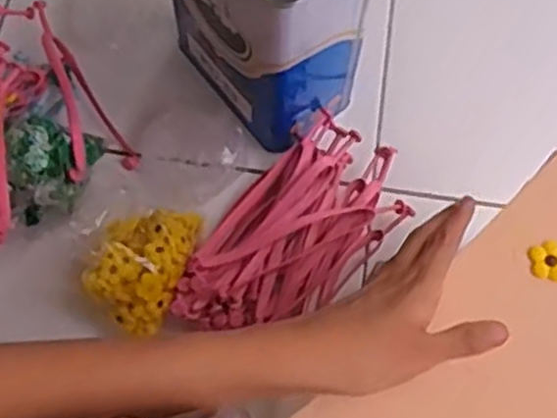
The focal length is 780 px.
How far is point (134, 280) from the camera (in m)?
0.656
